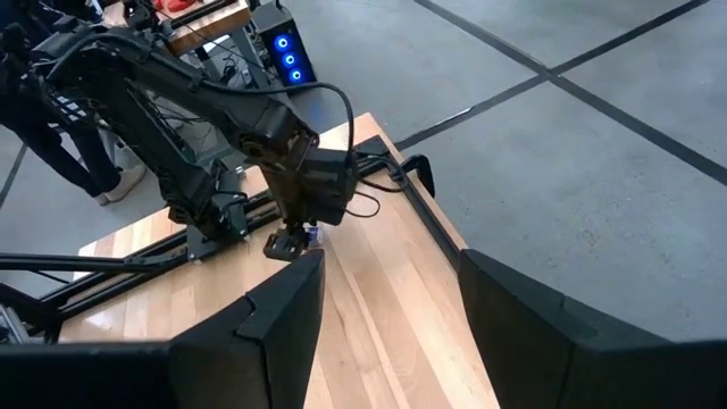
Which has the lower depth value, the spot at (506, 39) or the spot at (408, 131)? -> the spot at (408, 131)
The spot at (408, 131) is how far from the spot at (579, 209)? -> 97 cm
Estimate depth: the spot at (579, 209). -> 152 cm
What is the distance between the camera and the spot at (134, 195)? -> 241 cm
